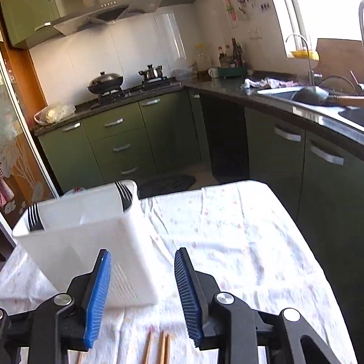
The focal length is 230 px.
I'd like the distance from the camera to the forks located at 123,194. Tell me briefly.

0.23 m, roughly.

whats closer to the camera point 286,137 or point 74,243
Tell me briefly.

Point 74,243.

how about point 113,55, is it farther than 4 m from the camera

No

